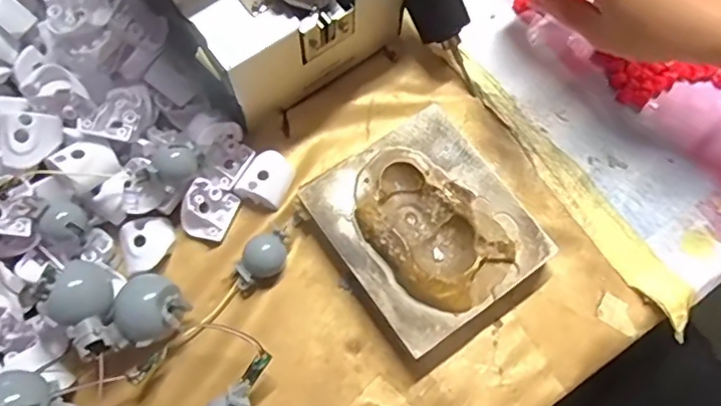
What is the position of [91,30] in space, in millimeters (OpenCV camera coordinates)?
(-152, -98, 330)

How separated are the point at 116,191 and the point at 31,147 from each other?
0.164 ft

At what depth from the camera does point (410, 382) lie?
12.87 inches

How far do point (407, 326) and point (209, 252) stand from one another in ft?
0.42

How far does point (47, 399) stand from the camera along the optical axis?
0.28 meters

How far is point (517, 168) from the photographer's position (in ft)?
1.20

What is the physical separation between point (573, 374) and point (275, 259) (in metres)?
0.18

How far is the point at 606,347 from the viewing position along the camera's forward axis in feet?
1.10

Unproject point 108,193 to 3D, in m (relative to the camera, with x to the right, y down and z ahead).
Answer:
(-0.145, -0.005, 0.335)

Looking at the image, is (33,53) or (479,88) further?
(479,88)

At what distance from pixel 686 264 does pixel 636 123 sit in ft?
0.32

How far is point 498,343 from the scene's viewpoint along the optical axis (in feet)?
1.09

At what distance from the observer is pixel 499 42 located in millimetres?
397

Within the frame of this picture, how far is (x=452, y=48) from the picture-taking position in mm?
377

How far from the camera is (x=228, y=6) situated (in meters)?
0.32

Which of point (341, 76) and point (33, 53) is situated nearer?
point (33, 53)

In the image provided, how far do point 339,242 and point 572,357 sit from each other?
0.15m

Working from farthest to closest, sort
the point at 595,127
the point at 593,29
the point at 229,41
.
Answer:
1. the point at 595,127
2. the point at 593,29
3. the point at 229,41

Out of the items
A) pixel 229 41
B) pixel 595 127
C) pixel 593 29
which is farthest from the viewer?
pixel 595 127

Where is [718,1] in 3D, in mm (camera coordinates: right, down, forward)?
(191, -107, 310)

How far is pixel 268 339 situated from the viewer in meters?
0.33

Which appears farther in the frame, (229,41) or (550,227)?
(550,227)

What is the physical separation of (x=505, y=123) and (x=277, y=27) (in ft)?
0.52
